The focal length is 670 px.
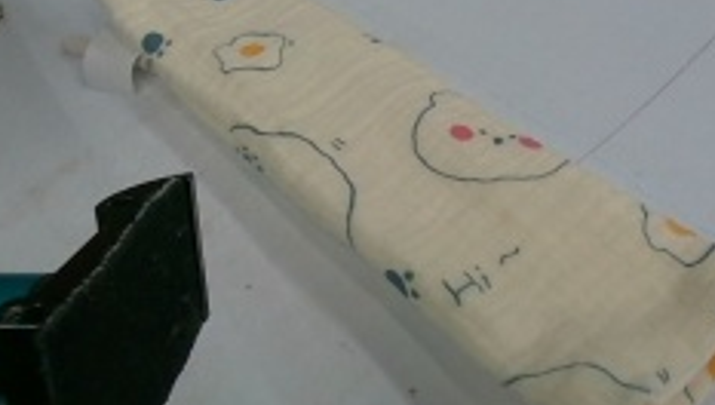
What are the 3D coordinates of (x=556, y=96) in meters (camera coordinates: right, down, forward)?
(0.076, -0.040, 0.249)

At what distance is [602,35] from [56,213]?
0.753 ft

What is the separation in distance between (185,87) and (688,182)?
18.8cm

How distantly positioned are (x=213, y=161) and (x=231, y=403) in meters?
0.100

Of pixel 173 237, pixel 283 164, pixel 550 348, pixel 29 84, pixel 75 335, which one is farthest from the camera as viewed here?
pixel 29 84

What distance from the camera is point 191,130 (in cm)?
28.1

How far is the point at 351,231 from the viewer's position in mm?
204

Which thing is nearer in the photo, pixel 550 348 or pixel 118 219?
pixel 118 219

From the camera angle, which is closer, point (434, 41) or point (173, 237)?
point (173, 237)

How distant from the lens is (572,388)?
0.512ft

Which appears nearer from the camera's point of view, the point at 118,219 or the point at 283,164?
the point at 118,219

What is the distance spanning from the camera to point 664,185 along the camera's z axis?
217 millimetres

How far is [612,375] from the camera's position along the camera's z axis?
15.3 centimetres

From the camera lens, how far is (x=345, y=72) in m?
0.248

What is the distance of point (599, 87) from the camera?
0.247 m

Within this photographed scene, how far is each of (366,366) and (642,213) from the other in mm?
95

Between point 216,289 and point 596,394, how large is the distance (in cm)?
13.2

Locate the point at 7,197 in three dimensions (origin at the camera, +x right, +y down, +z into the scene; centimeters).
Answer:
(-14.3, -0.2, 28.2)

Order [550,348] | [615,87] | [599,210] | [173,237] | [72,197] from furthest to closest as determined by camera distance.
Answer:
[72,197], [615,87], [599,210], [550,348], [173,237]

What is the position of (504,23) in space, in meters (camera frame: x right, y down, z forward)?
(0.063, -0.077, 0.279)

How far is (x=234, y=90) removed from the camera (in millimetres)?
248

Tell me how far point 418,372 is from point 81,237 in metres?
0.142

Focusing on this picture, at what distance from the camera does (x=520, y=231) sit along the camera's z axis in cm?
19.5
